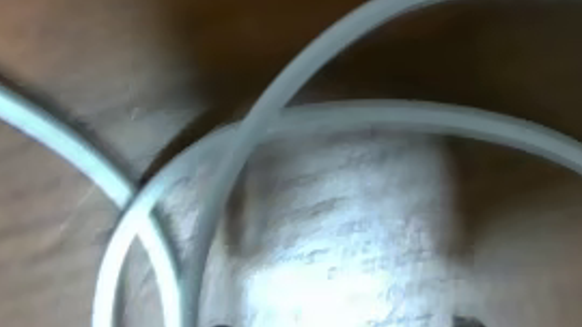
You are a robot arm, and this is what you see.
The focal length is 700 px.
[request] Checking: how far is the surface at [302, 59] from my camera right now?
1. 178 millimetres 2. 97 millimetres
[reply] 2
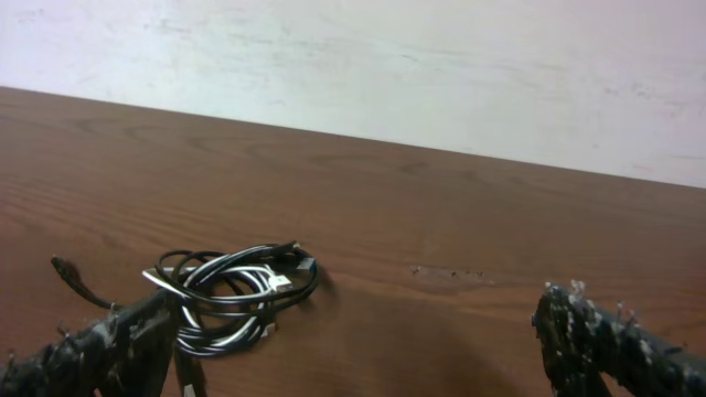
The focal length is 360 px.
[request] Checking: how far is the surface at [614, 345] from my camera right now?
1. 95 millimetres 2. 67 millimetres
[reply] 2
